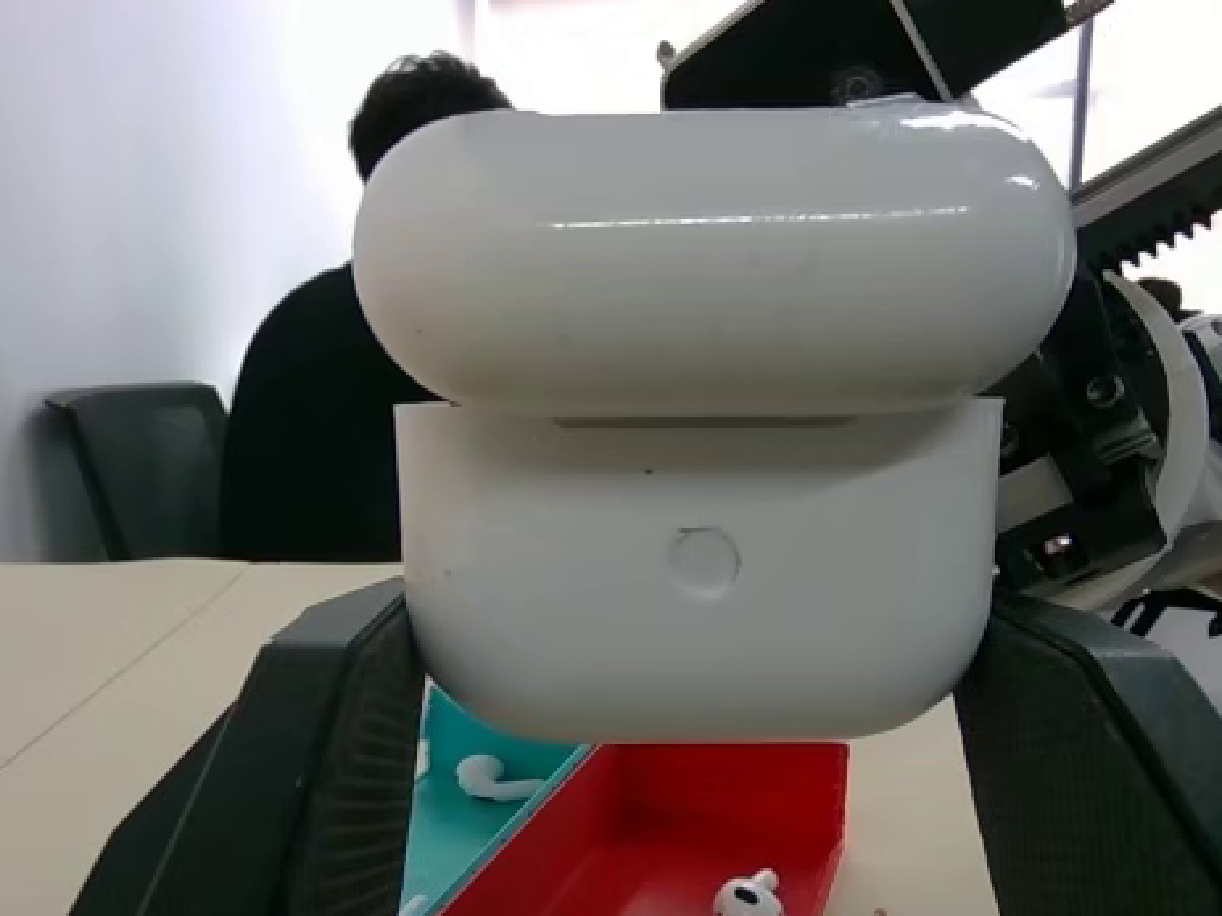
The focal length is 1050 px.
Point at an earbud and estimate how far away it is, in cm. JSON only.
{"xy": [750, 912], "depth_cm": 30.3}
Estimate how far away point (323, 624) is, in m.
0.086
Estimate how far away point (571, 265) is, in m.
0.070
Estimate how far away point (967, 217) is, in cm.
7.1
